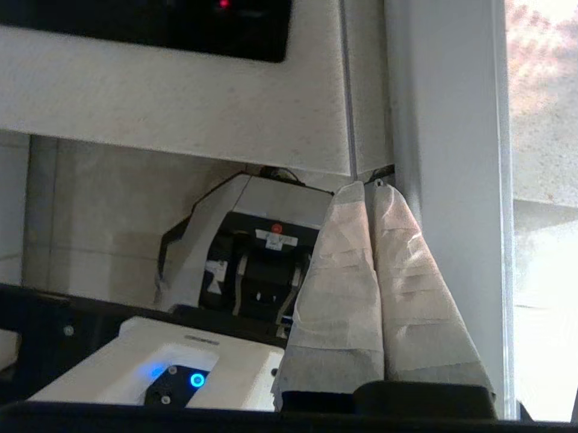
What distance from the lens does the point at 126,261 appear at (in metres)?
1.331

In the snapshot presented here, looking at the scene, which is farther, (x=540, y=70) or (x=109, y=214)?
(x=109, y=214)

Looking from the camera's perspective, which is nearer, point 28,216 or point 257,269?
point 257,269

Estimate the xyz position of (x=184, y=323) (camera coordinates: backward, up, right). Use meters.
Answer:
(-0.495, -0.133, -0.129)

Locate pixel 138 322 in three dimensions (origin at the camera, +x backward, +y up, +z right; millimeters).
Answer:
(-479, -126, -178)

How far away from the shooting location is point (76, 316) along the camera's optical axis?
1.605 ft

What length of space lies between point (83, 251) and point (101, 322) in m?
0.965

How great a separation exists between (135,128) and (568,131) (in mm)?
435

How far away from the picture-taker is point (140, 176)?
127.4 cm

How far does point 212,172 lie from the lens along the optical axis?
1.238 meters

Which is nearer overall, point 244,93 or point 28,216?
point 244,93

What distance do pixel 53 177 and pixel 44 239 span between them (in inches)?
8.33

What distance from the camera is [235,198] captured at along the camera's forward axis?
102.7cm

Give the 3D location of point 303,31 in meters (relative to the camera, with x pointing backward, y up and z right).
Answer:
(-0.372, 0.177, 0.014)

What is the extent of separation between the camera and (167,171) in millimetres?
1260

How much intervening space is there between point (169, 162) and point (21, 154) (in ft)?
1.397

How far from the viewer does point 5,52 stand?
1.318ft

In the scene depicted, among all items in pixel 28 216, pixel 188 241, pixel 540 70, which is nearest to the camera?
pixel 540 70

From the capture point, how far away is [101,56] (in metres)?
0.393

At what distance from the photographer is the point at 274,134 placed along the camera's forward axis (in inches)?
15.20

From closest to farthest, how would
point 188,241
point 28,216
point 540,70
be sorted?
point 540,70
point 188,241
point 28,216

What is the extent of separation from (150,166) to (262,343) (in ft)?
3.088

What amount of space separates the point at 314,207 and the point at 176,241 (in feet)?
1.244
